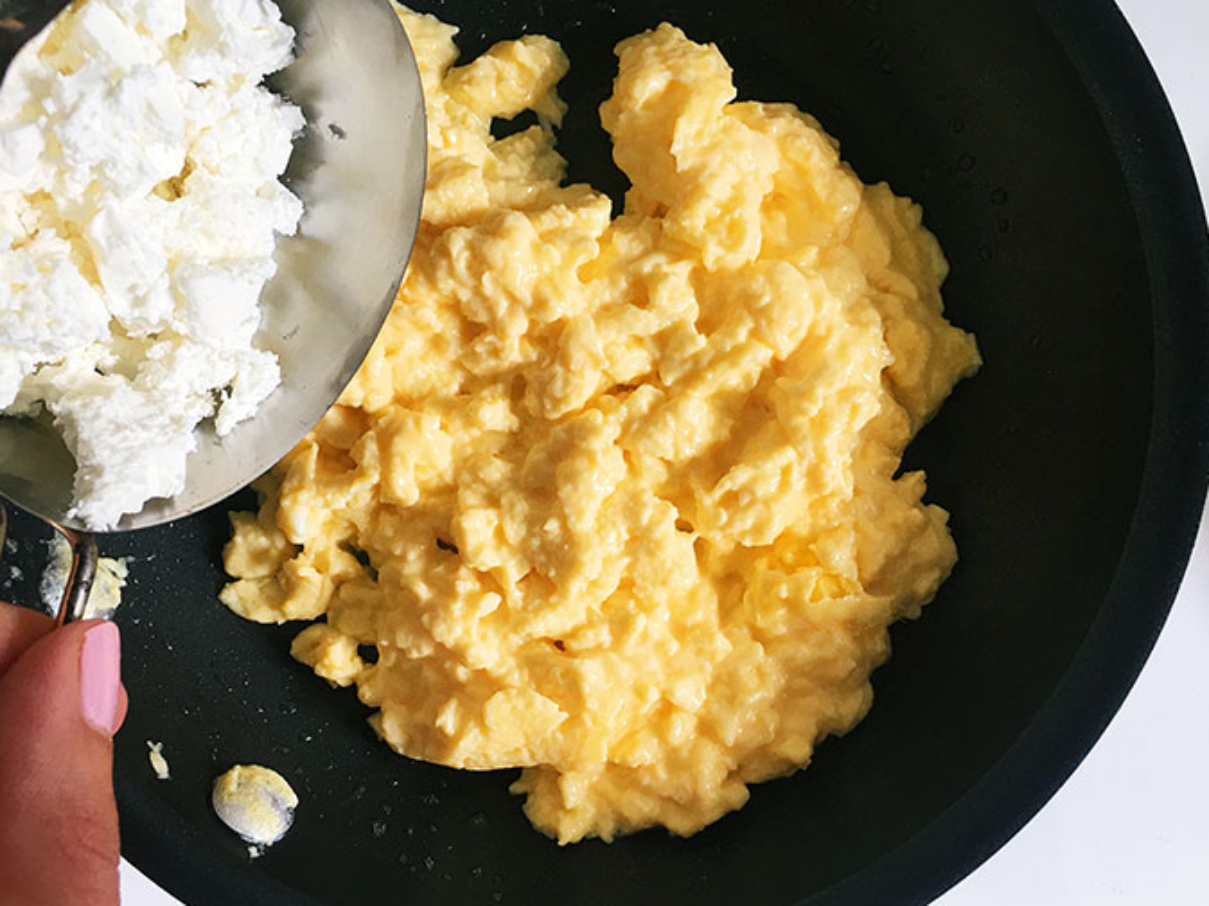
camera depth of pixel <157, 425> (inches)	12.8
camera depth of the scrambled egg located at <618, 452> (inches)	14.2
camera depth of pixel <1156, 326> (inches)	13.4
camera depth of pixel <1028, 292> (inches)	14.5
camera depth of pixel <529, 252> (inches)	14.2
true distance pixel <1028, 292> to the scrambled egg located at <618, 452> (inches)	3.3
pixel <529, 252> distance from pixel <1156, 326> (inches)	4.4
